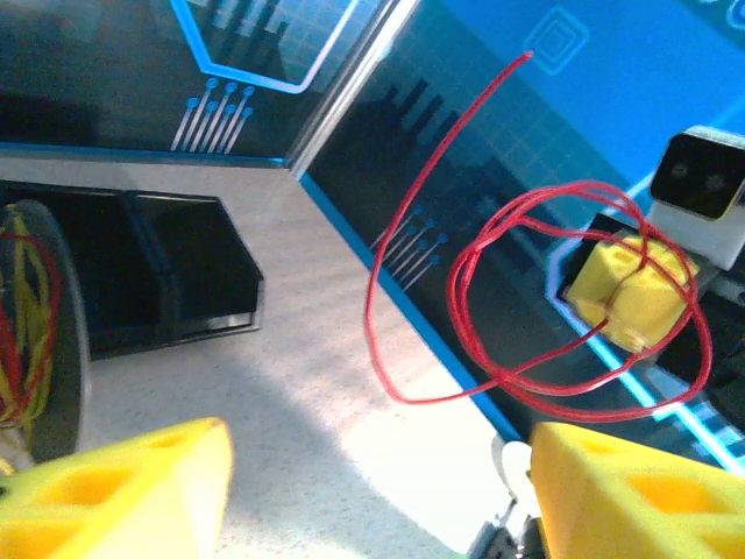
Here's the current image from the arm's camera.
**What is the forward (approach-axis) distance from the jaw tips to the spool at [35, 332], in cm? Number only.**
17

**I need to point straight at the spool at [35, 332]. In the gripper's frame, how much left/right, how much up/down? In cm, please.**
left: 22 / down: 9

